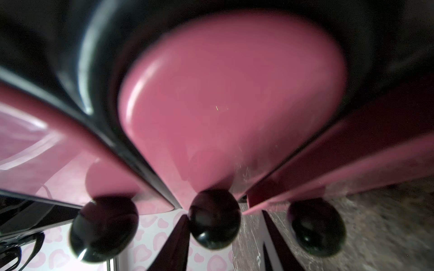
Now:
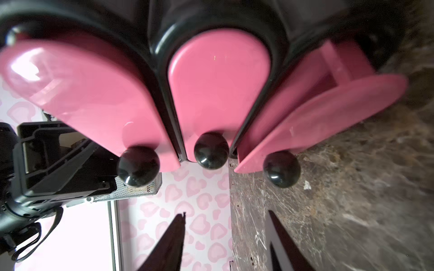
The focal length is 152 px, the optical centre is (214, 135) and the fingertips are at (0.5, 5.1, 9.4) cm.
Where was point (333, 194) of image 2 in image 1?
[351, 238]
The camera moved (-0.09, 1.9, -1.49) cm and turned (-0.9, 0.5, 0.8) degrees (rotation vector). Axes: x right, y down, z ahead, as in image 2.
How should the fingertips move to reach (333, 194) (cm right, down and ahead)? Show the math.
In image 1: (351, 238)
Lens distortion: small
Without the rotation = (351, 238) rotated by (0.9, -0.5, -0.8) degrees = (349, 232)
Disparity in y = 232 − 194 = 38 px
Pixels from centre = 232 − 135 = 97 px
Depth = (focal length × move down − pixels from centre × move ahead) / disparity = (152 × 1.9 − 97 × (-1.49)) / 38 = (288.8 − (-144.53)) / 38 = 433.33 / 38 = 11.4 cm
Right of the camera ≈ 8.9 cm
Down from the camera ≈ 4.1 cm
From the fingertips = (right, down, depth) − fingertips = (8.9, 4.1, 11.4) − (0.5, 5.1, 9.4) = (8.4, -1.0, 2.0) cm
Between the fingers? no
